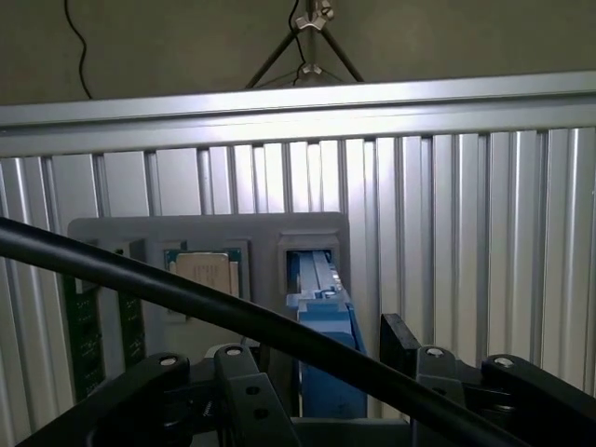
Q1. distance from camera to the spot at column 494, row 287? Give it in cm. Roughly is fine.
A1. ~27 centimeters

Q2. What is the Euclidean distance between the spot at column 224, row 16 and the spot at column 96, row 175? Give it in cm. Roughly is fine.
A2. ~99 centimeters

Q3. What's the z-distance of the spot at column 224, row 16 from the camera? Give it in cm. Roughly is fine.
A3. ~107 centimeters

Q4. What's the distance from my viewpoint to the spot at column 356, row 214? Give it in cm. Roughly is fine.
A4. ~26 centimeters

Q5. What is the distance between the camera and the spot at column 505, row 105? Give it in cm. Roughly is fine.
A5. ~25 centimeters

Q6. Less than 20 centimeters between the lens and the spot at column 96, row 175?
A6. no

